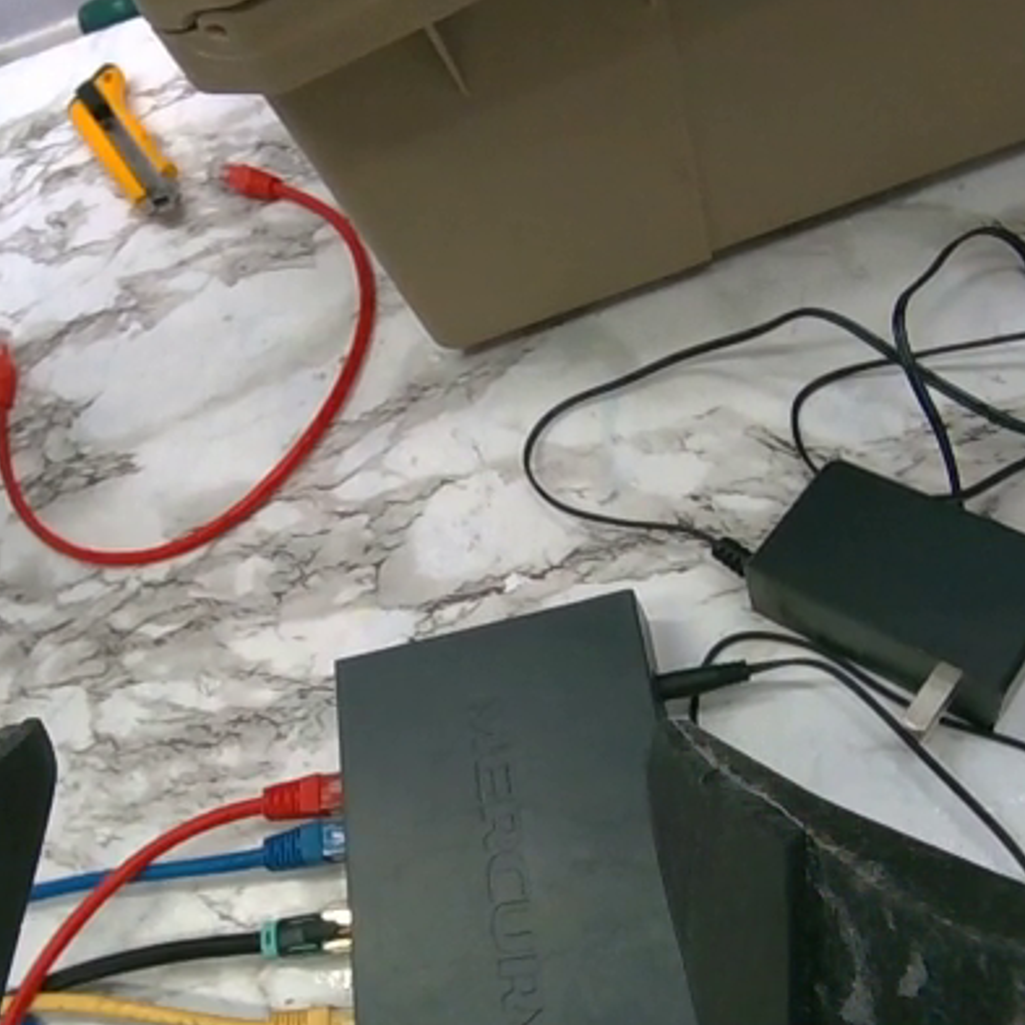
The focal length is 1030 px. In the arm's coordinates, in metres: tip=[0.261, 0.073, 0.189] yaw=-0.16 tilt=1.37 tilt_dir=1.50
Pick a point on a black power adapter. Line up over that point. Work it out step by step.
Black power adapter: at (911, 585)
Spot straight below the gripper: (595, 924)
Error right in the picture ≈ 0.096 m
Error up in the picture ≈ 0.078 m
Picture right, in the arm's axes = (cos(yaw), sin(yaw)) = (cos(-0.16), sin(-0.16)) = (0.987, -0.159)
Picture up, in the arm's axes = (-sin(yaw), cos(yaw)) = (0.159, 0.987)
Move = error right × picture right + error up × picture up = 0.096 × (0.987, -0.159) + 0.078 × (0.159, 0.987) = (0.107, 0.062) m
New position = tip + move = (0.261, 0.073) + (0.107, 0.062) = (0.368, 0.135) m
Distance to move = √(0.107² + 0.062²) = 0.124 m
Already lined up (within 0.02 m)? 0.124 ≥ 0.02, so no
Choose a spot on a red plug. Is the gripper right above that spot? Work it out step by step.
Red plug: at (303, 799)
Spot straight below the gripper: (595, 924)
Error right in the picture ≈ -0.093 m
Error up in the picture ≈ 0.049 m
Picture right, in the arm's axes = (cos(yaw), sin(yaw)) = (cos(-0.16), sin(-0.16)) = (0.987, -0.159)
Picture up, in the arm's axes = (-sin(yaw), cos(yaw)) = (0.159, 0.987)
Move = error right × picture right + error up × picture up = -0.093 × (0.987, -0.159) + 0.049 × (0.159, 0.987) = (-0.084, 0.063) m
New position = tip + move = (0.261, 0.073) + (-0.084, 0.063) = (0.177, 0.136) m
Distance to move = √((-0.084)² + 0.063²) = 0.105 m
Lined up (within 0.02 m)? 0.105 ≥ 0.02, so no
